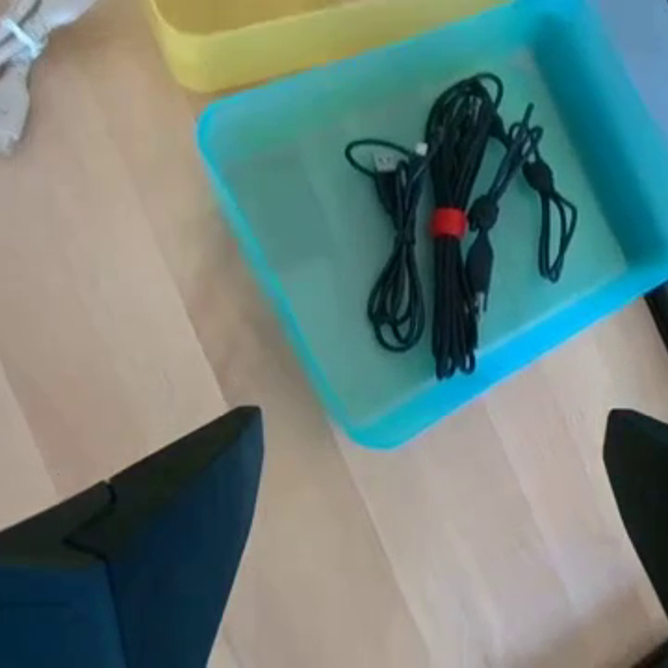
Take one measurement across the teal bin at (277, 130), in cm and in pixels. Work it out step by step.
Real size ≈ 19.3 cm
Edge pixels: (375, 51), (538, 357)
Size in the image = √((538 - 375)² + (357 - 51)²) = 347 px
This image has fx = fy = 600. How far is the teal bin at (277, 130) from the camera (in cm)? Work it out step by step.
Distance = focal length × real size / size in the image = 600 × 19.3 / 347 = 33.4 cm
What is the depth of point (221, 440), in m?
0.09
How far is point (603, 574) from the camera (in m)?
0.38
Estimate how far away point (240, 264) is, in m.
0.34
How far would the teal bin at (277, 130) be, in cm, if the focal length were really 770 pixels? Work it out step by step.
Distance = focal length × real size / size in the image = 770 × 19.3 / 347 = 42.8 cm
